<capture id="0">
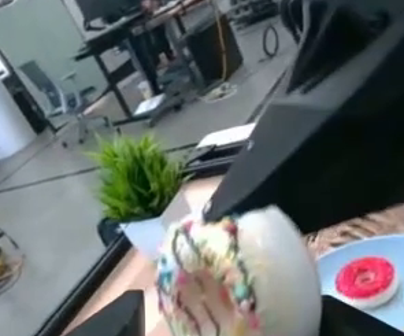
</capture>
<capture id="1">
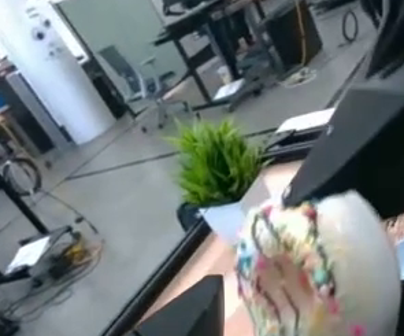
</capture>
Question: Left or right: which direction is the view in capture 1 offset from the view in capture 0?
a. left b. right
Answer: a.

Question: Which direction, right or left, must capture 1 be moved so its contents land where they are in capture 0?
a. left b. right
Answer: a.

